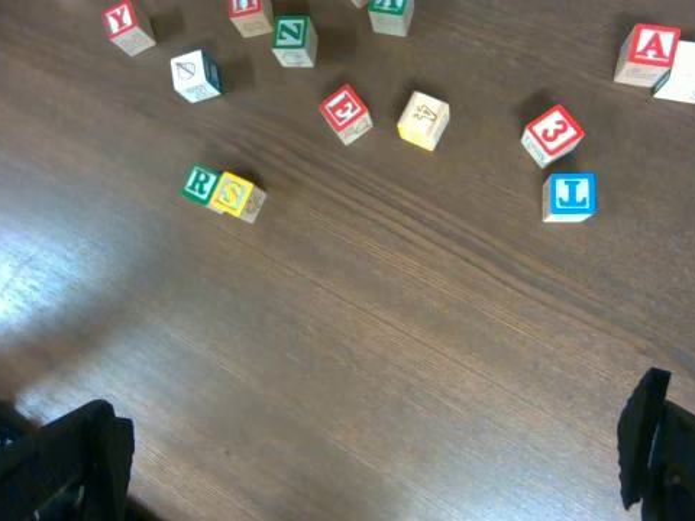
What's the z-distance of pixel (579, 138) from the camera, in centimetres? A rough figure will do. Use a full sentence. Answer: In this image, the depth of pixel (579, 138) is roughly 34 centimetres.
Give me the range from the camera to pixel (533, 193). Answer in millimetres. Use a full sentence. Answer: The estimated depth of pixel (533, 193) from the camera is 373 millimetres.
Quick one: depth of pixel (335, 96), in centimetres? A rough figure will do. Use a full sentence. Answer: Seen from the camera, pixel (335, 96) lies at a depth of 38 centimetres.
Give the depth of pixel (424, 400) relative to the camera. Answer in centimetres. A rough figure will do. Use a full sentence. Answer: Looking through the camera, pixel (424, 400) is about 37 centimetres away.
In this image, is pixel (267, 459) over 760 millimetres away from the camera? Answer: no
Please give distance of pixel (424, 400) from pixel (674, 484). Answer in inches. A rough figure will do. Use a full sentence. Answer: The real-world distance between pixel (424, 400) and pixel (674, 484) is approximately 12 inches.
